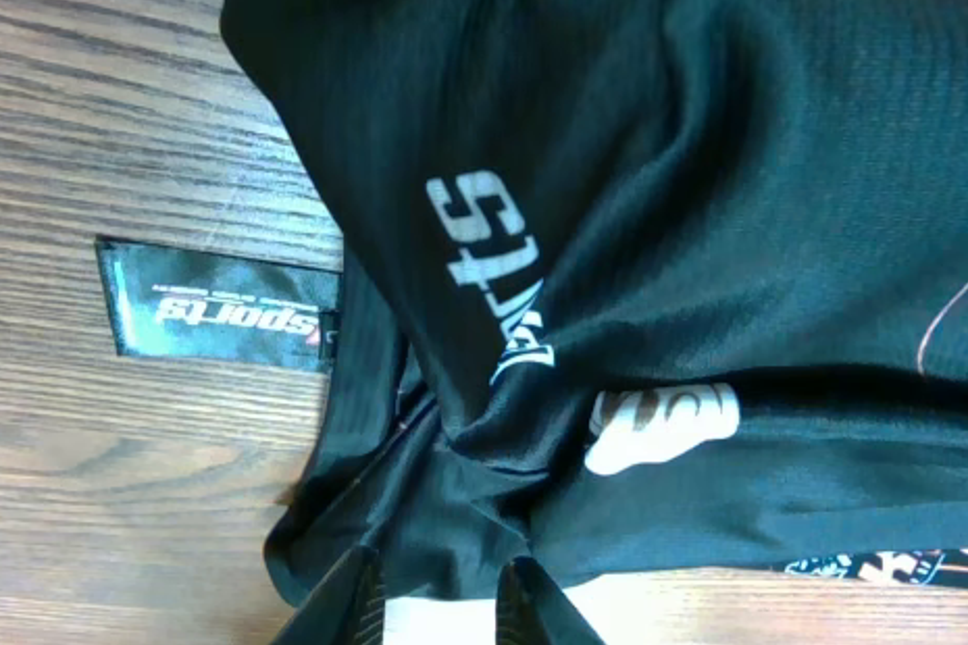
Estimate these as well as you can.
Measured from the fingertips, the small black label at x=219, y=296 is 73 mm away.
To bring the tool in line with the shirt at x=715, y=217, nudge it right.
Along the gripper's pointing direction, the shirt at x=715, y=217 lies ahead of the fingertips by 17 mm.
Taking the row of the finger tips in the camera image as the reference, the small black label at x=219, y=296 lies above it.
